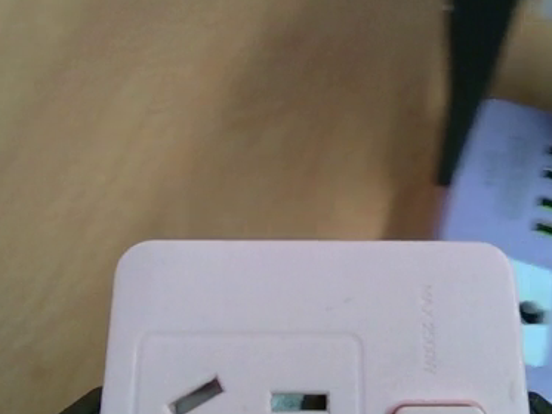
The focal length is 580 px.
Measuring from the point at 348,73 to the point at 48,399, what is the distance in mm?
178

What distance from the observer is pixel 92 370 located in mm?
215

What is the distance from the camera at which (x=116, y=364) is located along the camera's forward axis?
0.08m

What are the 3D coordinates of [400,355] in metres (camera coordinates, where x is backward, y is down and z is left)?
(-0.078, 0.020, -0.017)

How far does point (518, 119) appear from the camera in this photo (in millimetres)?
214

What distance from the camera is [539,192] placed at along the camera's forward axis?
0.660ft

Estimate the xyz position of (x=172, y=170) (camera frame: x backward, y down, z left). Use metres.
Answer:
(-0.243, -0.015, 0.042)

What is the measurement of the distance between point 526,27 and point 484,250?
0.22m

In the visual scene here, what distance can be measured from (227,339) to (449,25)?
132 millimetres

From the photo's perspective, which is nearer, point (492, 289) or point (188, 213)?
point (492, 289)

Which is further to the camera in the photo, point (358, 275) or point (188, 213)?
point (188, 213)

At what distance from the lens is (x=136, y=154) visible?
24.6 centimetres

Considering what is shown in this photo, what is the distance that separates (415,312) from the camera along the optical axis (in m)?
0.08

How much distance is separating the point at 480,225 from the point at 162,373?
14.5 centimetres

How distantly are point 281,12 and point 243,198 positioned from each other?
0.09 m

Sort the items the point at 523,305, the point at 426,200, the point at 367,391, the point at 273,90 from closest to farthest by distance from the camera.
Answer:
1. the point at 367,391
2. the point at 523,305
3. the point at 426,200
4. the point at 273,90

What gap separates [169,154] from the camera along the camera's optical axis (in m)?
0.25

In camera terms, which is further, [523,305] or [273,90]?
[273,90]

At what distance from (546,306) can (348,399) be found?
5.28 inches

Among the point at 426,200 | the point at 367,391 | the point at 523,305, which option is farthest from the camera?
the point at 426,200

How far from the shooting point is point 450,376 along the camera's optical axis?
0.252 ft

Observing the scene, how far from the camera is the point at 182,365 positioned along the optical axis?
80 mm

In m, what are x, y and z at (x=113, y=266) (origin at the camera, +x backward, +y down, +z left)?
(-0.229, 0.023, 0.063)
